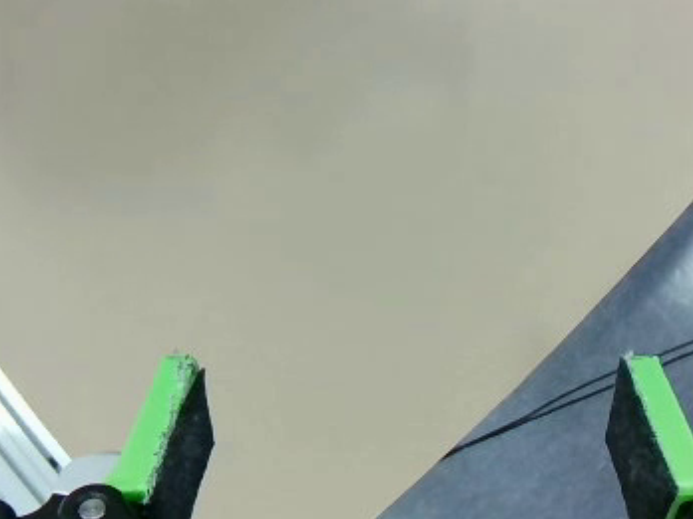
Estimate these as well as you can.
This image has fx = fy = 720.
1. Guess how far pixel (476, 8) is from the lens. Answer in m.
0.392 m.
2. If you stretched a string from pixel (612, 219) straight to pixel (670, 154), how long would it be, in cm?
5.4 cm.
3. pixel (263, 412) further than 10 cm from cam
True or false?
True.
